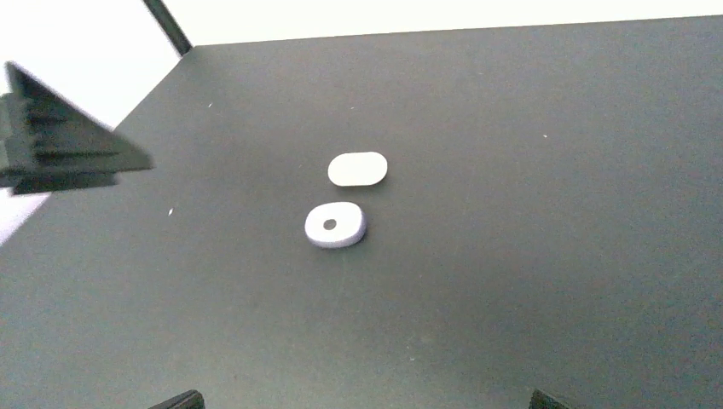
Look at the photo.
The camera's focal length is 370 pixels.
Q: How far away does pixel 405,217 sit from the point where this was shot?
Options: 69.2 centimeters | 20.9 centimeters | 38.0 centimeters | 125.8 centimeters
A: 38.0 centimeters
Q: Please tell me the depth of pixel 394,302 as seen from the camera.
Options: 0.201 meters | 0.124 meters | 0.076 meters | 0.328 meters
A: 0.328 meters
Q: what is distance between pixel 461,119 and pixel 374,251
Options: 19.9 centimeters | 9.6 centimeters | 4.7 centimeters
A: 19.9 centimeters
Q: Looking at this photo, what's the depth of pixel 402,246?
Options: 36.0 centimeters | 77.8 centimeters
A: 36.0 centimeters
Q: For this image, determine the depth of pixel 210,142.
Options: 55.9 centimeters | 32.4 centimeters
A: 55.9 centimeters
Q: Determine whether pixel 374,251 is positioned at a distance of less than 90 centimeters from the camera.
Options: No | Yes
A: Yes
